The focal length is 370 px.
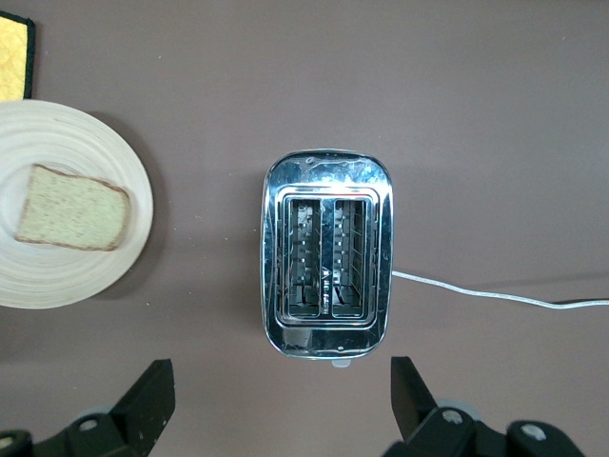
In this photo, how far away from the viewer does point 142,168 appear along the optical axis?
22.92 inches

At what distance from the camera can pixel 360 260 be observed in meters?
0.478

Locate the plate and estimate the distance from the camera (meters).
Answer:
[57,276], 0.591 meters

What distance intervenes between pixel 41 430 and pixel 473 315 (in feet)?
2.523

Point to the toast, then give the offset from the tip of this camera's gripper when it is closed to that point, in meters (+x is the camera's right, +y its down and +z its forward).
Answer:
(74, 221), offset (-0.361, -0.074, 0.422)

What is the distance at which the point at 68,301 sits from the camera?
1.918 feet

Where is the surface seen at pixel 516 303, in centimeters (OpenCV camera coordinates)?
(35.8, 12.5, 62.5)

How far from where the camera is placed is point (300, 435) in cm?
63.8

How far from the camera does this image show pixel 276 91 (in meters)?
0.591

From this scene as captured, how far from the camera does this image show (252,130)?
596 mm

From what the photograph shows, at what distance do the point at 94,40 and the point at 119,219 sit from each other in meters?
0.289

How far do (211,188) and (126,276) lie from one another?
0.207 meters

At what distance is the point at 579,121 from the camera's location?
60.2cm

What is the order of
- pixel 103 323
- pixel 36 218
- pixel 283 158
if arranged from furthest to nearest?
pixel 103 323 → pixel 36 218 → pixel 283 158

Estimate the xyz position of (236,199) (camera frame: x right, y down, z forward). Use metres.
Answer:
(-0.115, -0.050, 0.605)

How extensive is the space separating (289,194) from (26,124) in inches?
18.00

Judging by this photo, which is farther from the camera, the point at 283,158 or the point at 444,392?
the point at 444,392

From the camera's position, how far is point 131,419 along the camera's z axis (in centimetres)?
11.5

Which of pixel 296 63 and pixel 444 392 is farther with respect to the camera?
pixel 444 392

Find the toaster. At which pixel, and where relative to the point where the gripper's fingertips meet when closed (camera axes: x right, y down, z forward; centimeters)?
(325, 252), offset (3.3, -3.3, 27.1)
